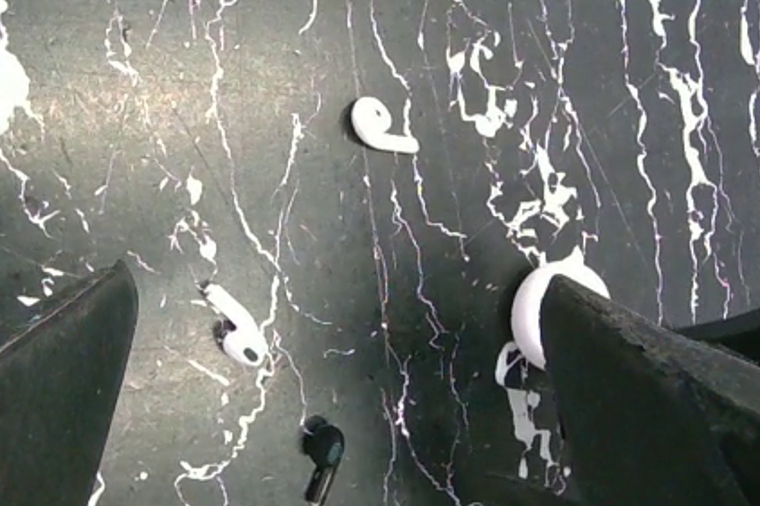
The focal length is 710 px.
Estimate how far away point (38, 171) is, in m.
0.229
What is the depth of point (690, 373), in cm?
8.6
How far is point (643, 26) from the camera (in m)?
0.349
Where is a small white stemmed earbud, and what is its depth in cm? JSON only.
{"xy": [244, 341], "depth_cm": 25.0}
